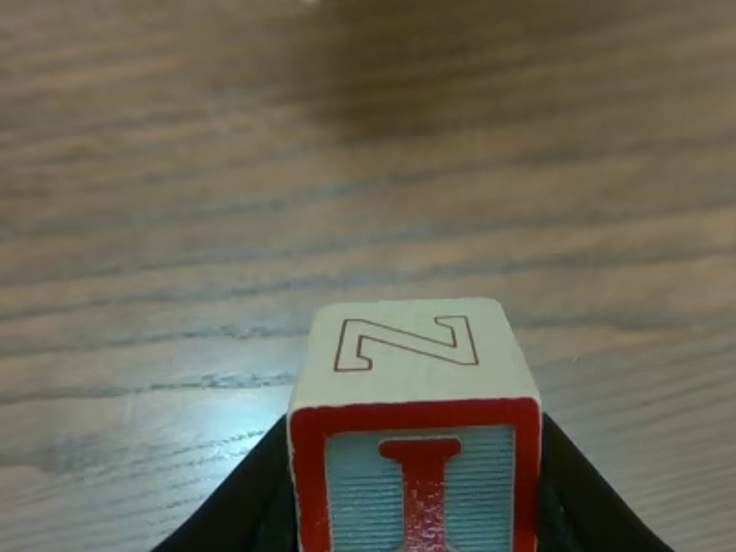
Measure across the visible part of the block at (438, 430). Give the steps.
Physical span ≈ 3.0 cm
Endpoints: (289, 430), (540, 430)
Span in pixels = 540 - 289 = 251 px
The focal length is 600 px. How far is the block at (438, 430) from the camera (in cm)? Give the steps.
Depth = focal length · physical span / span in pixels = 600 · 3.0 / 251 = 7.2 cm
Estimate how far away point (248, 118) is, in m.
0.160
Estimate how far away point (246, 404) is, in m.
0.173
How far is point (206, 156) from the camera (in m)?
0.161
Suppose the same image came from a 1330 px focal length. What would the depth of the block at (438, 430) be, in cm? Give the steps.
Depth = focal length · physical span / span in pixels = 1330 · 3.0 / 251 = 15.9 cm
